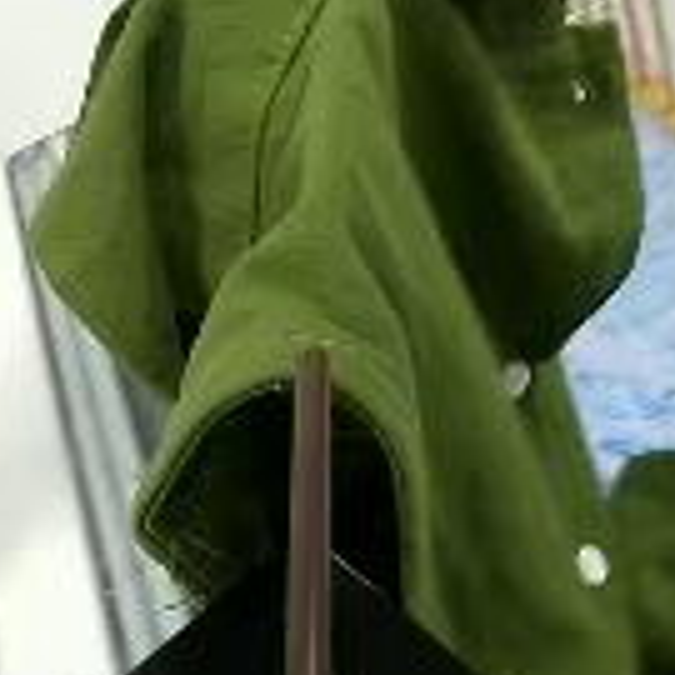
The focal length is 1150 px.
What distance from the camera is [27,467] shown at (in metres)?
0.724

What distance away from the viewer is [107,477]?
69.1 cm

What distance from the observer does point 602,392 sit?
2.004 ft

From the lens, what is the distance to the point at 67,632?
60.2 centimetres

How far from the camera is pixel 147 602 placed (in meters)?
0.600

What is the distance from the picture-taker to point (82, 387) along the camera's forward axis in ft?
2.527

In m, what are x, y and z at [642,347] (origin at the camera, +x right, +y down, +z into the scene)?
(0.164, 0.006, 0.626)

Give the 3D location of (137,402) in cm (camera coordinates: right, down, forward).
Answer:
(-12.9, 4.2, 73.4)

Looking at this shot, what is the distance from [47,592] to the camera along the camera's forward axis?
0.631 metres

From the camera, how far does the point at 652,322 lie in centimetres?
63.8

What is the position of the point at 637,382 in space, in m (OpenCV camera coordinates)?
(0.157, 0.024, 0.608)

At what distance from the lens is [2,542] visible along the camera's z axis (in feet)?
2.218
